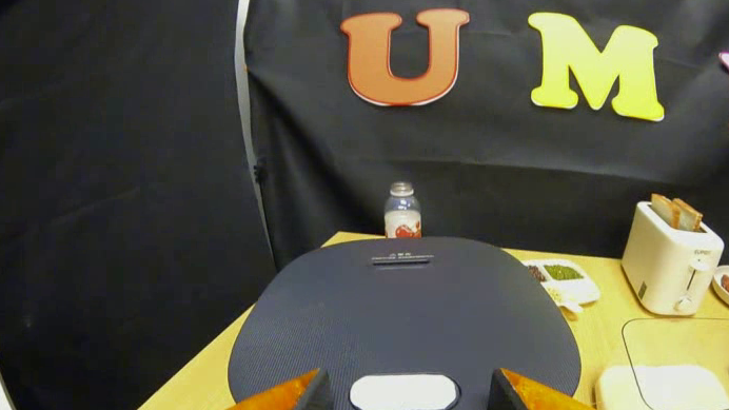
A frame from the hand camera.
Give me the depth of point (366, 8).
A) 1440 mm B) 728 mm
B
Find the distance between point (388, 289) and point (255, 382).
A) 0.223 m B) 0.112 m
B
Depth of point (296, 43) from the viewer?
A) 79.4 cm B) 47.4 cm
A
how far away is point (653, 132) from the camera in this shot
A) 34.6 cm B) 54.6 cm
B
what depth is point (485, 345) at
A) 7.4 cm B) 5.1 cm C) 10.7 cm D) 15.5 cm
D
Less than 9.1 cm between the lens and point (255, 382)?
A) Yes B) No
B
